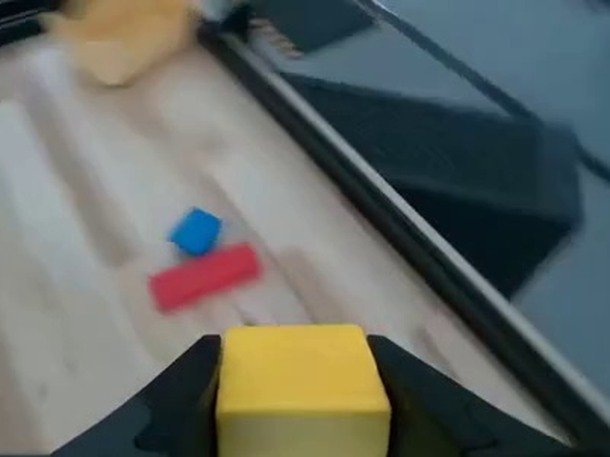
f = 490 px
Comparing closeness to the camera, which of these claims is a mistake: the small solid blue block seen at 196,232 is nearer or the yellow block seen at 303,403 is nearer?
the small solid blue block is nearer
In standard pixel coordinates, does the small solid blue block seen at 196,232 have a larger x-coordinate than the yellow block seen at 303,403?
no
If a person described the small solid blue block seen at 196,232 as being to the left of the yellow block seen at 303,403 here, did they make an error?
no
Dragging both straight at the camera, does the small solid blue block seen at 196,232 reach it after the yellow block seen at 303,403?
yes
